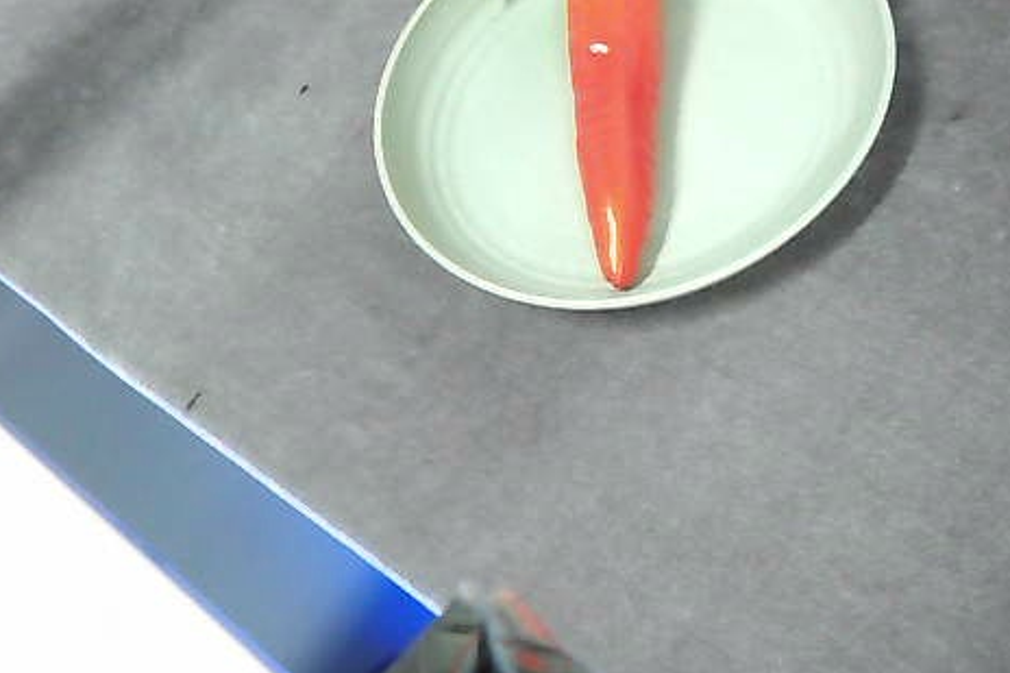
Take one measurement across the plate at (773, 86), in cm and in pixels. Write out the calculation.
Physical span: about 19.8 cm
Opposite edges: (375, 159), (895, 65)
Apparent span = sqrt((895 - 375)^2 + (159 - 65)^2) = 528 px
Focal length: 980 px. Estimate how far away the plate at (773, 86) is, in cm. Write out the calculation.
Distance = focal length * physical span / apparent span = 980 * 19.8 / 528 = 36.8 cm
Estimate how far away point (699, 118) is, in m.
0.388
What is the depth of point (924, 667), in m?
0.296
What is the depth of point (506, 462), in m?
0.360
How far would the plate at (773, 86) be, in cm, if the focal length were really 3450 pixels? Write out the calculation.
Distance = focal length * physical span / apparent span = 3450 * 19.8 / 528 = 129.4 cm
